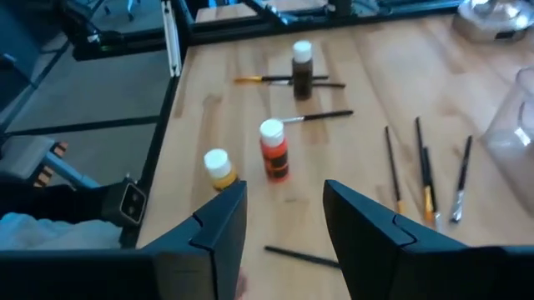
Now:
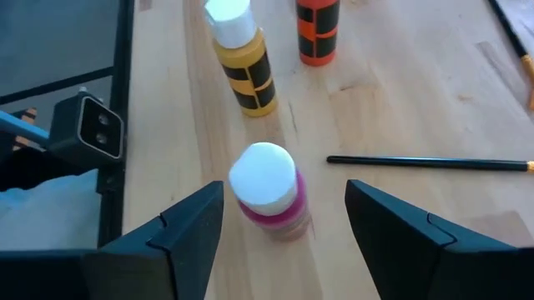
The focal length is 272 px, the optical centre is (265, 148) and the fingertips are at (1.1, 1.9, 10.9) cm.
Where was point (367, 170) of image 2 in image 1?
[287, 259]
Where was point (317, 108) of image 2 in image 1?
[267, 212]
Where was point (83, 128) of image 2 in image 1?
[123, 204]
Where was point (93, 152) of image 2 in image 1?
[125, 218]
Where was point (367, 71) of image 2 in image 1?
[304, 192]
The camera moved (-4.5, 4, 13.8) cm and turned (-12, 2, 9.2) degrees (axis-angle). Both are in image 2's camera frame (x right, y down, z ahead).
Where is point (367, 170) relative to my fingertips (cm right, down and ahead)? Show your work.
Same point in image 1: (287, 259)
Lens distortion: small
Without the rotation = (287, 259) rotated by (12, -2, -9.2) degrees = (288, 193)
Shift in x = 288 - 367 = -79 px
Pixels from centre = 288 - 265 = 23 px
Depth = (focal length × move right - pixels from centre × move ahead) / shift = (272 × (-4.5) - 23 × 13.8) / (-79) = (-1224 - 317.4) / (-79) = -1541.4 / (-79) = 19.5 cm
Right of the camera = (x - centre x) × depth / focal length = (367 - 265) × 19.5 / 272 = 7.3 cm
Down from the camera = (y - centre y) × depth / focal length = (170 - 148) × 19.5 / 272 = 1.6 cm
Offset = (right, down, depth) - fingertips = (7.3, 1.6, 19.5) - (1.1, 1.9, 10.9) = (6.2, -0.3, 8.6) cm
Would closing now pinch that exact spot? no
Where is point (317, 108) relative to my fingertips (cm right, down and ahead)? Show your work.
Same point in image 1: (267, 212)
Lens distortion: small
Without the rotation = (267, 212) rotated by (12, -2, -9.2) degrees = (263, 154)
Shift in x = 263 - 317 = -54 px
Pixels from centre = 263 - 265 = -2 px
Depth = (focal length × move right - pixels from centre × move ahead) / shift = (272 × (-4.5) - (-2) × 13.8) / (-54) = (-1224 - (-27.6)) / (-54) = -1196.4 / (-54) = 22.2 cm
Right of the camera = (x - centre x) × depth / focal length = (317 - 265) × 22.2 / 272 = 4.2 cm
Down from the camera = (y - centre y) × depth / focal length = (108 - 148) × 22.2 / 272 = -3.3 cm
Offset = (right, down, depth) - fingertips = (4.2, -3.3, 22.2) - (1.1, 1.9, 10.9) = (3.1, -5.2, 11.3) cm
Would closing now pinch that exact spot? no
